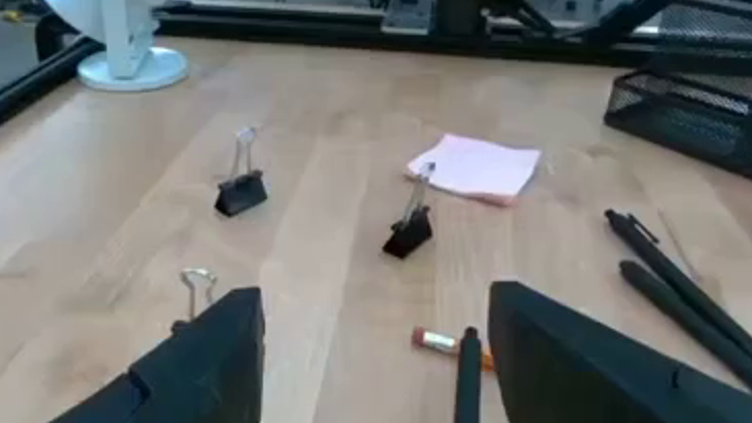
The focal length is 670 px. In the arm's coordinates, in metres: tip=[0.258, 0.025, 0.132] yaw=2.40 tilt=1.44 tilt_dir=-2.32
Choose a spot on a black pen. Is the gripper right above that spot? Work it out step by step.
Black pen: at (640, 241)
Going straight down, the gripper lands: below the image
Error right in the image ≈ 0.184 m
Error up in the image ≈ 0.238 m
Image right, in the arm's axes = (cos(yaw), sin(yaw)) = (cos(2.40), sin(2.40)) = (-0.737, 0.675)
Image up, in the arm's axes = (-sin(yaw), cos(yaw)) = (-0.675, -0.737)
Move = error right × image right + error up × image up = 0.184 × (-0.737, 0.675) + 0.238 × (-0.675, -0.737) = (-0.296, -0.051) m
New position = tip + move = (0.258, 0.025) + (-0.296, -0.051) = (-0.038, -0.026) m
Distance to move = √((-0.296)² + (-0.051)²) = 0.300 m
Lined up (within 0.02 m)? 0.300 ≥ 0.02, so no
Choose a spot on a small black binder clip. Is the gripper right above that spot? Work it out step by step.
Small black binder clip: at (243, 191)
Going straight down, the gripper lands: below the image
Error right in the image ≈ -0.049 m
Error up in the image ≈ 0.286 m
Image right, in the arm's axes = (cos(yaw), sin(yaw)) = (cos(2.40), sin(2.40)) = (-0.737, 0.675)
Image up, in the arm's axes = (-sin(yaw), cos(yaw)) = (-0.675, -0.737)
Move = error right × image right + error up × image up = -0.049 × (-0.737, 0.675) + 0.286 × (-0.675, -0.737) = (-0.157, -0.244) m
New position = tip + move = (0.258, 0.025) + (-0.157, -0.244) = (0.101, -0.219) m
Distance to move = √((-0.157)² + (-0.244)²) = 0.290 m
Lined up (within 0.02 m)? 0.290 ≥ 0.02, so no
